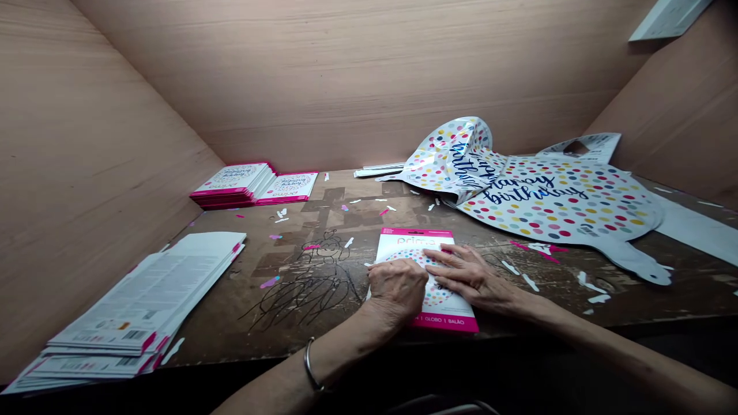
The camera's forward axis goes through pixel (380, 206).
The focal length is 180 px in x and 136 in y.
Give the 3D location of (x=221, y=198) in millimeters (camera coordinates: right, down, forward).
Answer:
(-404, -27, 460)

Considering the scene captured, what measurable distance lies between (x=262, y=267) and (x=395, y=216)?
29.6cm

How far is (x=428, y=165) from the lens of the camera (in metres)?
0.57

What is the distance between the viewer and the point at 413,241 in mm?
342

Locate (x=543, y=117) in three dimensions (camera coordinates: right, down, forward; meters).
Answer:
(0.486, -0.352, 0.537)

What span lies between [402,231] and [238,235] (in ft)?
1.14

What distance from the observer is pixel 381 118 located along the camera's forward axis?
0.52 metres

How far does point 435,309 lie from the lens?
0.24m

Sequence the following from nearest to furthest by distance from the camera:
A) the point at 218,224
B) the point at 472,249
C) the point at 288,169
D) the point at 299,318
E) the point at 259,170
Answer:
the point at 299,318 < the point at 472,249 < the point at 218,224 < the point at 259,170 < the point at 288,169

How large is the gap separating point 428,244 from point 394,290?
0.15 m

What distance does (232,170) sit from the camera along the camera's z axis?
1.779 ft

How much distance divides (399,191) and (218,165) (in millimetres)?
566

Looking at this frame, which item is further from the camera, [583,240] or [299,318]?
[583,240]

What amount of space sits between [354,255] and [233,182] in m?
0.43

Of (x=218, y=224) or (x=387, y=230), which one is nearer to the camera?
(x=387, y=230)

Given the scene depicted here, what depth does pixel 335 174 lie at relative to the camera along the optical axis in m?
0.62

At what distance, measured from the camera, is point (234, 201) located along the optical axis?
1.534 ft

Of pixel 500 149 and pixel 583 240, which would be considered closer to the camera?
pixel 583 240

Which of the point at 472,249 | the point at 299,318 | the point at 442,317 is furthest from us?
the point at 472,249

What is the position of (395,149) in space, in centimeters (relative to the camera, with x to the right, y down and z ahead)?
(5.2, -25.4, 60.8)

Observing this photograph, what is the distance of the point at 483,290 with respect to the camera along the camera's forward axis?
0.23 m

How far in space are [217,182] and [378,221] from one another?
0.47 meters

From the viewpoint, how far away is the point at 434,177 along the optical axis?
53.8cm
